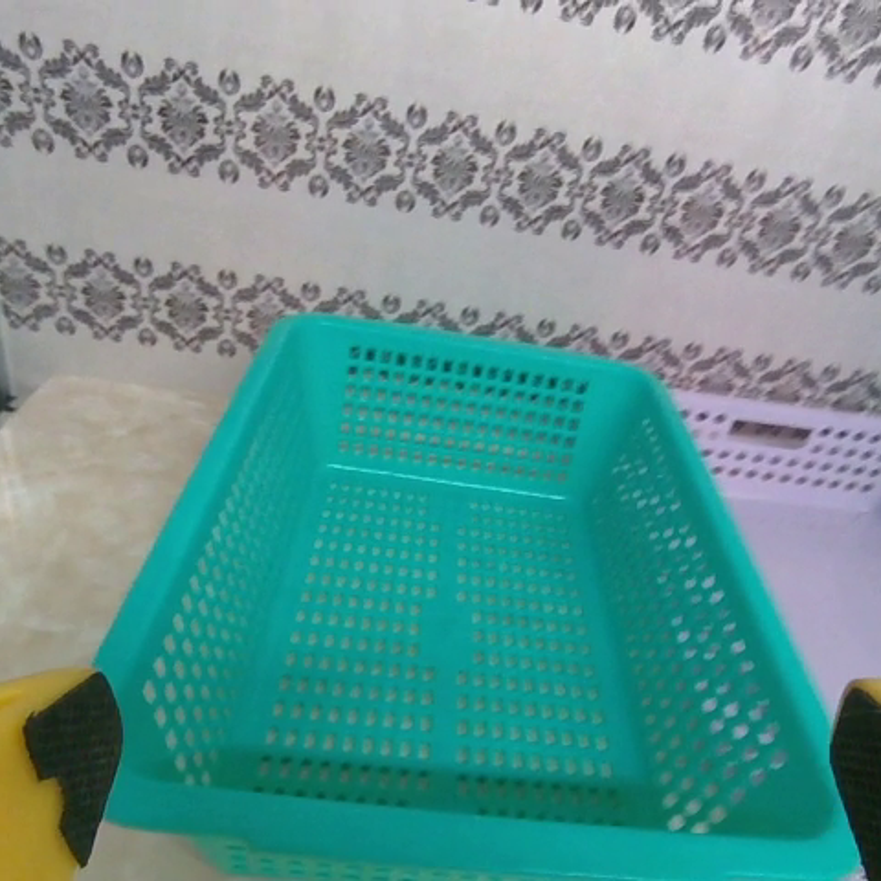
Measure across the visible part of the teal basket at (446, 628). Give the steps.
Physical size ≈ 26.2 cm
Opposite edges: (127, 599), (768, 599)
Apparent size = 768 - 127 = 641 px
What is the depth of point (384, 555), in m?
0.45
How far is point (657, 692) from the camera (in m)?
0.36
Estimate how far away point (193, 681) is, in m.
0.28
